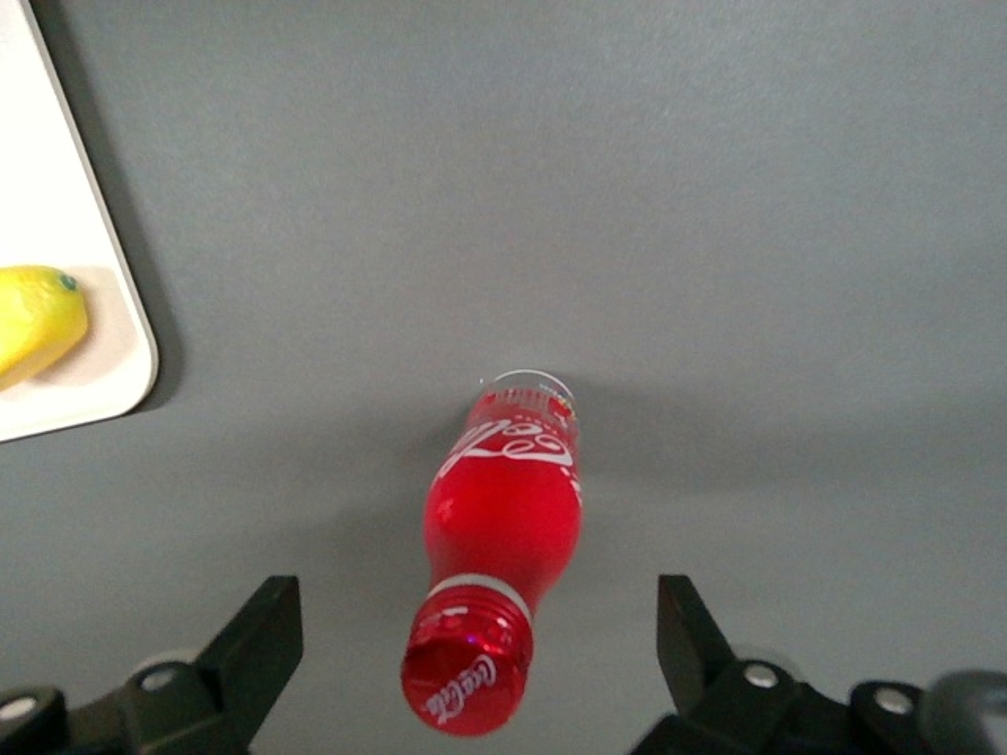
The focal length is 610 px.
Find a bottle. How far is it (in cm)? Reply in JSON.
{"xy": [501, 519], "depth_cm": 16.1}
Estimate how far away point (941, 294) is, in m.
0.276
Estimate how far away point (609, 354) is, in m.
0.292
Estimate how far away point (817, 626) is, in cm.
31.8
